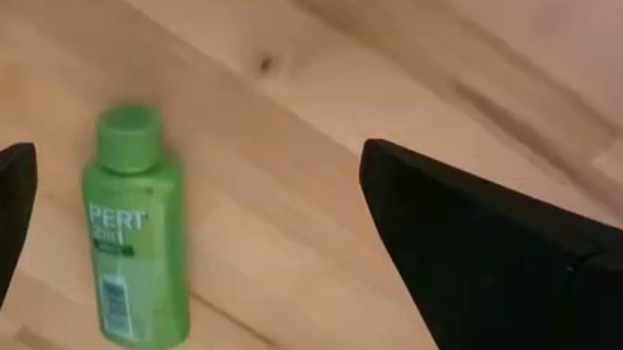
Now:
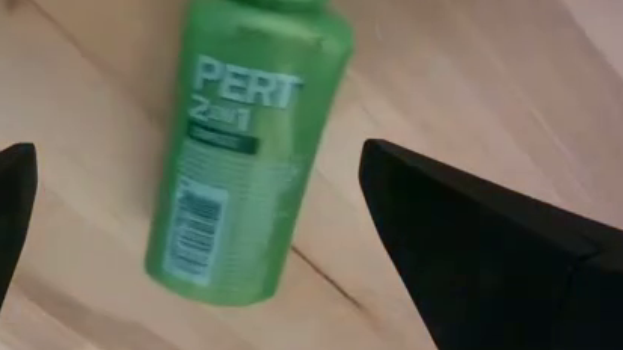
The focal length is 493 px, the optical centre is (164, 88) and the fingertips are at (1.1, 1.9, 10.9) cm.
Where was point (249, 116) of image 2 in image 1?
[122, 235]
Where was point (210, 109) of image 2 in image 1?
[102, 232]
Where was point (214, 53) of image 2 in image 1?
[97, 201]
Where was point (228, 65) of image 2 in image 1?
[104, 208]
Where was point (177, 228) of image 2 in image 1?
[106, 303]
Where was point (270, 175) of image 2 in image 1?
[145, 267]
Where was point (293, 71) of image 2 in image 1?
[139, 208]
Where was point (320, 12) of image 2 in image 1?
[154, 169]
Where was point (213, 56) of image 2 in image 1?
[96, 203]
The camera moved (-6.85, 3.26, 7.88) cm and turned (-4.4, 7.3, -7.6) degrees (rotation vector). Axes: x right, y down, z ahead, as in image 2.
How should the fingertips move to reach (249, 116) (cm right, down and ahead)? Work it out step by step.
Same point in image 1: (122, 235)
Lens distortion: small
Without the rotation = (122, 235) rotated by (4.4, -7.3, 7.6) degrees = (42, 186)
Parallax in x = 42 − 249 = -207 px
Pixels from centre = 42 − 164 = -122 px
Depth = (focal length × move right − pixels from centre × move ahead) ÷ parallax = (493 × (-6.85) − (-122) × 7.88) ÷ (-207) = (-3377.05 − (-961.36)) ÷ (-207) = -2415.69 ÷ (-207) = 11.7 cm
Right of the camera = (x − centre x) × depth ÷ focal length = (249 − 164) × 11.7 ÷ 493 = 2.0 cm
Down from the camera = (y − centre y) × depth ÷ focal length = (116 − 88) × 11.7 ÷ 493 = 0.7 cm
From the fingertips = (right, down, depth) − fingertips = (2.0, 0.7, 11.7) − (1.1, 1.9, 10.9) = (0.9, -1.2, 0.8) cm
Is that point where the fingertips would close? maybe
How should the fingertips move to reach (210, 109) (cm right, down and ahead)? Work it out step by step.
Same point in image 1: (102, 232)
Lens distortion: small
Without the rotation = (102, 232) rotated by (4.4, -7.3, 7.6) degrees = (22, 181)
Parallax in x = 22 − 210 = -188 px
Pixels from centre = 22 − 164 = -142 px
Depth = (focal length × move right − pixels from centre × move ahead) ÷ parallax = (493 × (-6.85) − (-142) × 7.88) ÷ (-188) = (-3377.05 − (-1118.96)) ÷ (-188) = -2258.09 ÷ (-188) = 12.0 cm
Right of the camera = (x − centre x) × depth ÷ focal length = (210 − 164) × 12.0 ÷ 493 = 1.1 cm
Down from the camera = (y − centre y) × depth ÷ focal length = (109 − 88) × 12.0 ÷ 493 = 0.5 cm
From the fingertips = (right, down, depth) − fingertips = (1.1, 0.5, 12.0) − (1.1, 1.9, 10.9) = (0.0, -1.4, 1.1) cm
Is that point where the fingertips would close? maybe
